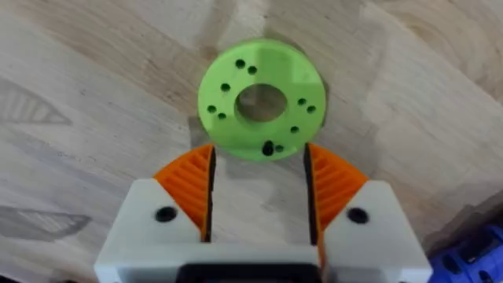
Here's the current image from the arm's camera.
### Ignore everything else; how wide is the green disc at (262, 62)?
0.085 meters

